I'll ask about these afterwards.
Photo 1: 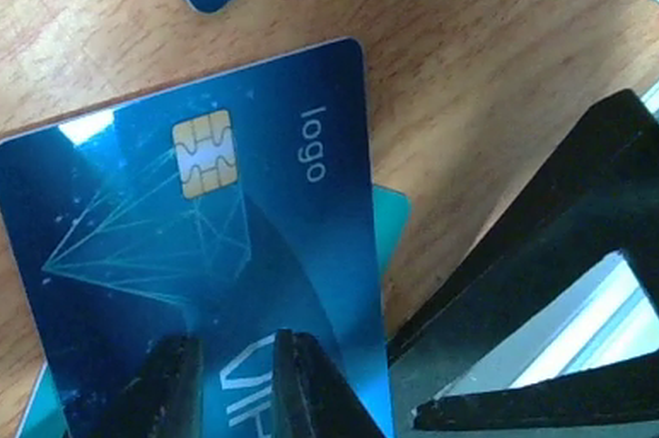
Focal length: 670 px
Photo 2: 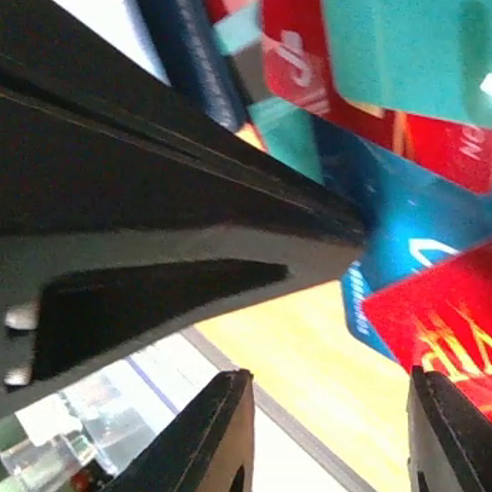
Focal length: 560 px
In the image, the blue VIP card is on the right.
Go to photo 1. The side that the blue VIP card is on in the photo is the left.
